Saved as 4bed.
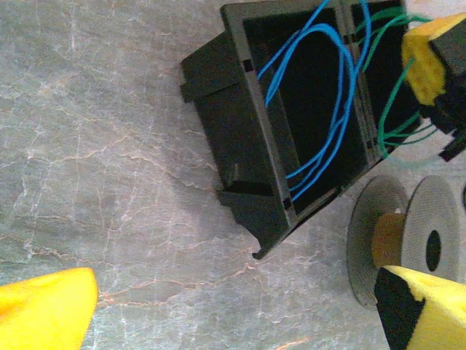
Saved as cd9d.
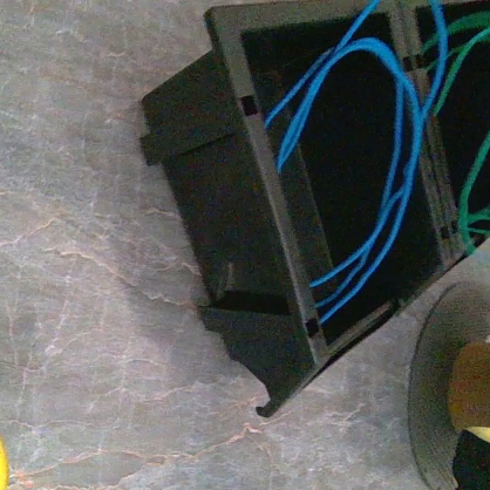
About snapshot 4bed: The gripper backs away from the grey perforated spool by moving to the left.
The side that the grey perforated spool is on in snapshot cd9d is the right.
